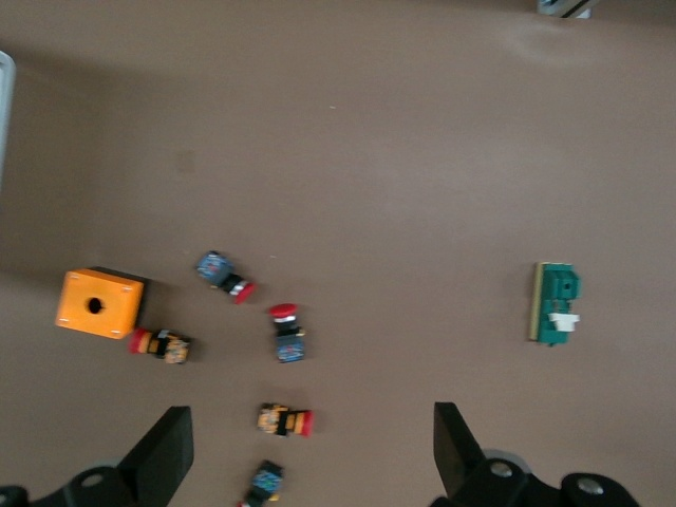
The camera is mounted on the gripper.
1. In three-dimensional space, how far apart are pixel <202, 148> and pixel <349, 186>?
about 8.2 inches
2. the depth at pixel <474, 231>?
about 23.8 inches
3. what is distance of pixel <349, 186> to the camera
about 22.9 inches
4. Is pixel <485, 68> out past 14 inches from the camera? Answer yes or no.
yes
